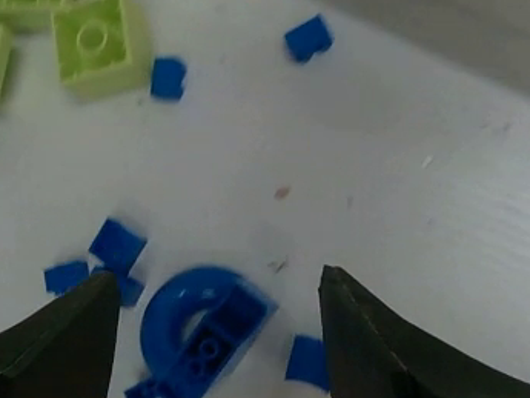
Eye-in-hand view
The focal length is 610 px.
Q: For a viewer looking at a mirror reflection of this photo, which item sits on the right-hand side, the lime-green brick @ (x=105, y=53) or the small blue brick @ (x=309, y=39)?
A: The lime-green brick.
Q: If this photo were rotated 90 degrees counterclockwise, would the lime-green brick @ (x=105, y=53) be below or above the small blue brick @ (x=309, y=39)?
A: Below.
